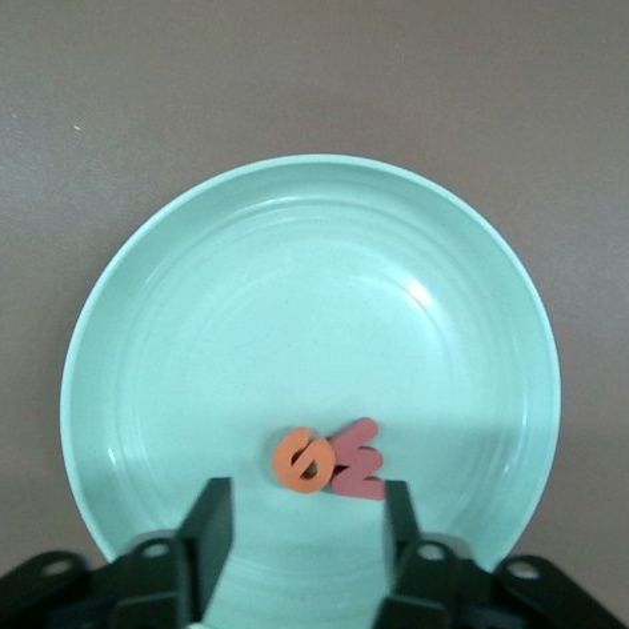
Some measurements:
Report the horizontal and vertical correction that brings the gripper in line with the blue plate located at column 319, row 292. I need it in centimetres. Answer: Before approaching the blue plate, the arm must first move 0.1 cm to the right and 6.5 cm up.
What is the remaining forward travel for the fingers to reach the blue plate, in centimetres? Answer: The approach depth from the fingertips to the blue plate is about 6.6 cm.
